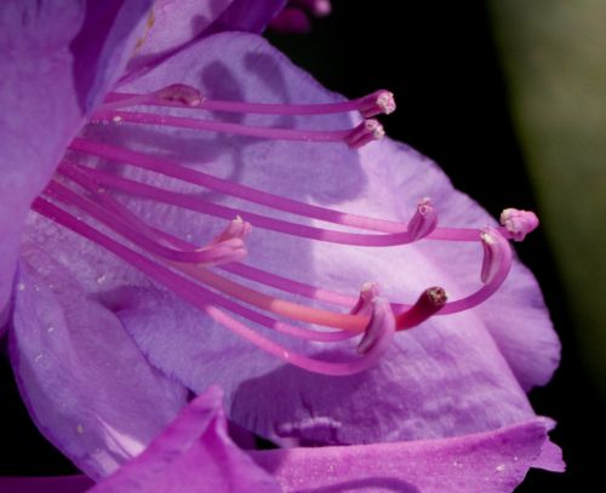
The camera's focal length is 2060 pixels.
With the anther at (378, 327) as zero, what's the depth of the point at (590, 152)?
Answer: 0.047 metres.
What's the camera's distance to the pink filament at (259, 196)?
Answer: 0.150 metres.
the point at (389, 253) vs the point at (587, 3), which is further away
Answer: The point at (587, 3).
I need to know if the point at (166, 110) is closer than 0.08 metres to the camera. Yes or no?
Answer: No.
